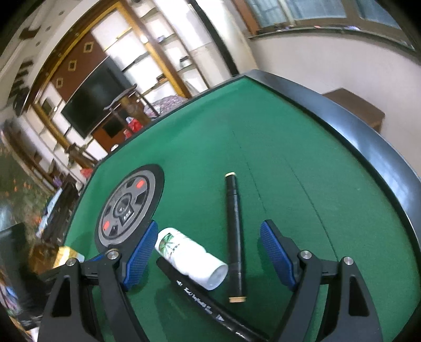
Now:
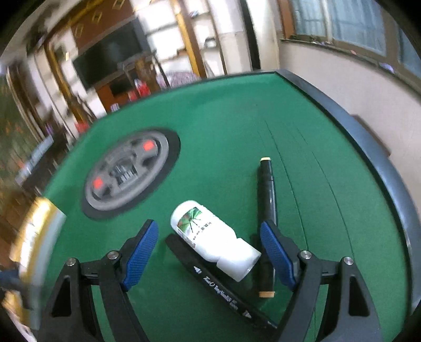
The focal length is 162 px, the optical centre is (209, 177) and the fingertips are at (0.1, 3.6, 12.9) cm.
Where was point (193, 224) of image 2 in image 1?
[167, 247]
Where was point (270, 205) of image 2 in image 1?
[235, 218]
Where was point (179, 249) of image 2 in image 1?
[165, 267]
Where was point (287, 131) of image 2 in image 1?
[255, 137]
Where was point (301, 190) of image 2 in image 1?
[269, 195]
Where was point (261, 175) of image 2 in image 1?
[227, 191]
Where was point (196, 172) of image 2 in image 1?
[178, 201]
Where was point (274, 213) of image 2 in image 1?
[238, 224]
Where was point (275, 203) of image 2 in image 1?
[238, 215]
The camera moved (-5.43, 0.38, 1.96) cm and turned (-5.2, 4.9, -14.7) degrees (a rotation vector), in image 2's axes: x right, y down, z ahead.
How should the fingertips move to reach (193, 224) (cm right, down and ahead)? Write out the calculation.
In image 1: (167, 247)
Lens distortion: too large to triangulate
Depth ~ 12.6 cm
Right of the camera ~ -1.3 cm
Down from the camera ~ 3.8 cm
Offset = (right, down, depth) - fingertips = (-1.3, 3.8, 12.6) - (0.1, 3.6, 12.9) = (-1.4, 0.2, -0.3) cm
Between the fingers? yes
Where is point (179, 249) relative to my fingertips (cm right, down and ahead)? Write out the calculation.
In image 1: (165, 267)
Lens distortion: too large to triangulate
Depth ~ 13.6 cm
Right of the camera ~ -2.8 cm
Down from the camera ~ 6.5 cm
Offset = (right, down, depth) - fingertips = (-2.8, 6.5, 13.6) - (0.1, 3.6, 12.9) = (-2.9, 2.9, 0.7) cm
Between the fingers? no
